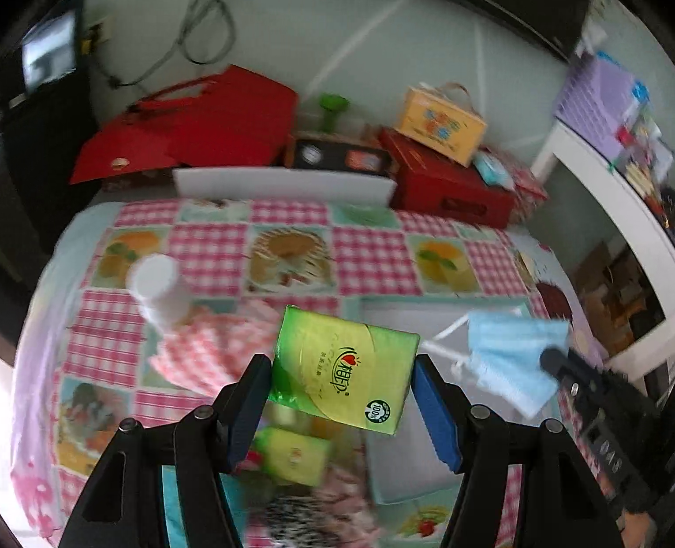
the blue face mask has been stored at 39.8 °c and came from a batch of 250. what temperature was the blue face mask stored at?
39.8 °c
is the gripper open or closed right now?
closed on the green pack
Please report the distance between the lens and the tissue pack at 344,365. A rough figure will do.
4 inches.
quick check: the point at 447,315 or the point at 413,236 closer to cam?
The point at 447,315.
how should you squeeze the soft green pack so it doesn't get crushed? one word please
gently
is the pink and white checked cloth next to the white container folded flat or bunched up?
bunched up
